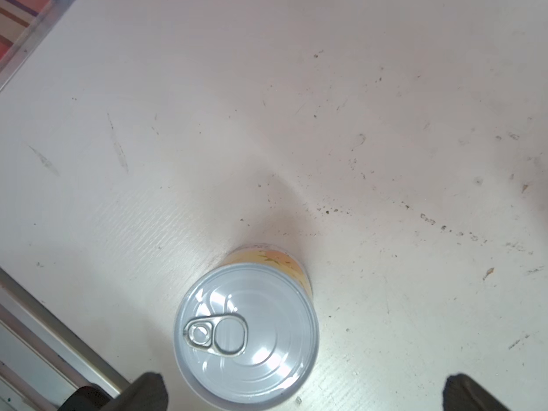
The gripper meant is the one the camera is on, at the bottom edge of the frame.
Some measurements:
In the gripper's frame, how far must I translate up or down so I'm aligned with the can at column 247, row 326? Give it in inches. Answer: The TCP, moving up or down in the gripper frame to center on the can at column 247, row 326, needs to go 0.9 inches down.
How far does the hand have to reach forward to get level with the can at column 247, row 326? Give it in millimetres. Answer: About 51 millimetres, forward only.
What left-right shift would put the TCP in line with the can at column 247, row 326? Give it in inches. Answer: 1.1 inches left to line up with the can at column 247, row 326.
